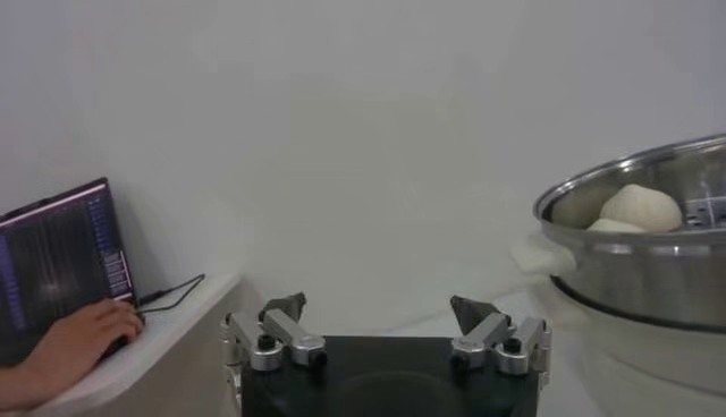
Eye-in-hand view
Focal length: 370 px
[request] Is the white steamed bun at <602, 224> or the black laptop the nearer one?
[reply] the white steamed bun
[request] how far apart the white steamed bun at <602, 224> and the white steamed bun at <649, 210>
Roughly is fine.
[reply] around 86 millimeters
